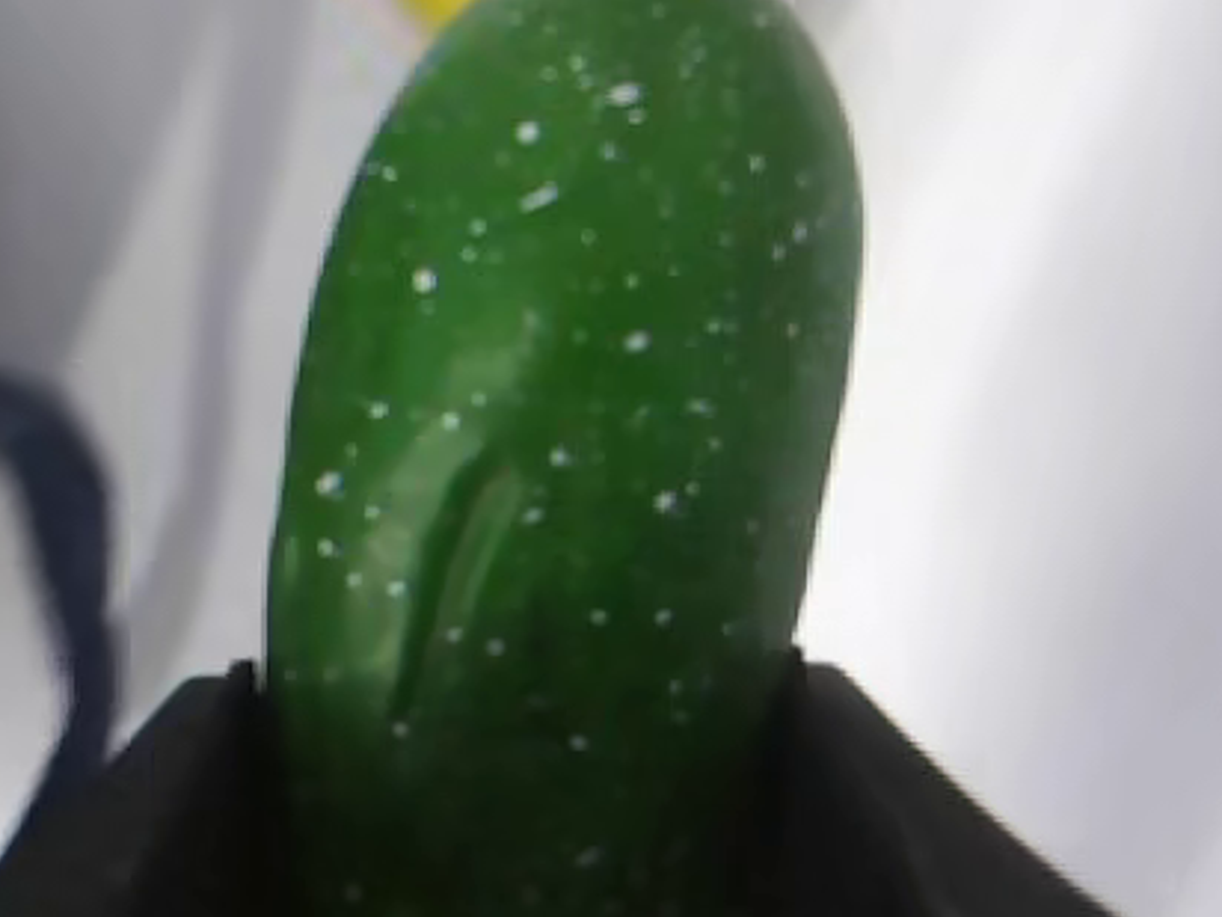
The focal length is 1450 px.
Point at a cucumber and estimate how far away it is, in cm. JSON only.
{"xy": [579, 336], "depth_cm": 10.2}
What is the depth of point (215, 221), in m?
0.285
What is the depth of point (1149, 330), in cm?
26.0
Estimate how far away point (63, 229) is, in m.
0.291
